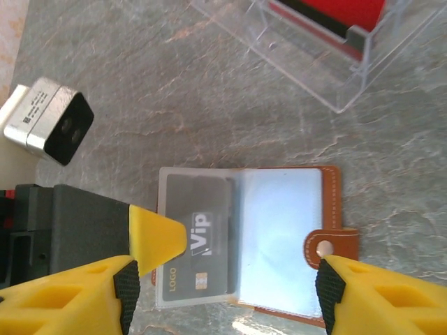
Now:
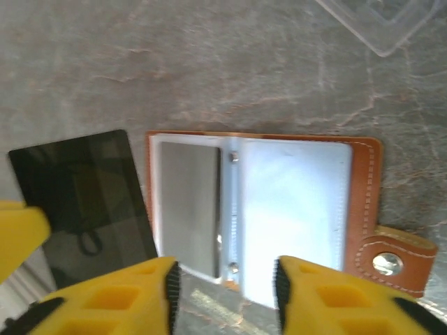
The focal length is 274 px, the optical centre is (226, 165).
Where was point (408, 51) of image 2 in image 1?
[353, 110]
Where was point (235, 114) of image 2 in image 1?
[241, 154]
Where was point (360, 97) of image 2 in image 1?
[328, 137]
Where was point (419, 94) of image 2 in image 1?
[363, 134]
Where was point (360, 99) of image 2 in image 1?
[328, 139]
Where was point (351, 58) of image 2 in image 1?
[320, 114]
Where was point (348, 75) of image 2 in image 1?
[319, 124]
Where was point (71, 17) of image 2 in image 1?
[106, 89]
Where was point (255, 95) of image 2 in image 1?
[256, 140]
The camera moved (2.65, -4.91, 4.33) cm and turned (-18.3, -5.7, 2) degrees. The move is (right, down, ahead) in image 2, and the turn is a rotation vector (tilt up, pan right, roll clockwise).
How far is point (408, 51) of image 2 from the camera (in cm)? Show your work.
Match in image 1: (353, 110)
Lens distortion: small
Corrected for the turn = (353, 110) rotated by (18.3, 5.7, -2) degrees = (404, -4)
Parallax in y = -4 - 51 = -55 px
Pixels from centre = -4 - 165 = -169 px
Depth = (focal length × move down - pixels from centre × move ahead) / parallax = (274 × (-4.91) - (-169) × 4.33) / (-55) = (-1345.34 - (-731.77)) / (-55) = -613.57 / (-55) = 11.2 cm
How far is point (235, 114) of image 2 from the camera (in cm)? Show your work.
Match in image 1: (241, 154)
Lens distortion: small
Corrected for the turn = (241, 154) rotated by (18.3, 5.7, -2) degrees = (269, 60)
Parallax in y = 60 - 114 = -54 px
Pixels from centre = 60 - 165 = -105 px
Depth = (focal length × move down - pixels from centre × move ahead) / parallax = (274 × (-4.91) - (-105) × 4.33) / (-54) = (-1345.34 - (-454.65)) / (-54) = -890.69 / (-54) = 16.5 cm
